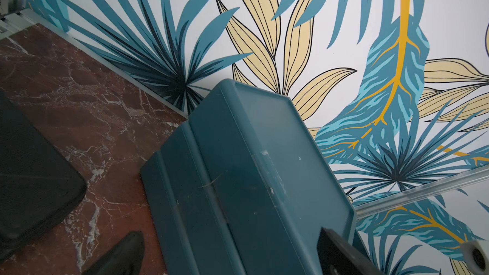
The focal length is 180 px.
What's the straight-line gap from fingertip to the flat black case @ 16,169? Roughly 0.214 m.
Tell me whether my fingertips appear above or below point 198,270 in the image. Above.
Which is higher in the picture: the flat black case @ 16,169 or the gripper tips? The flat black case @ 16,169.
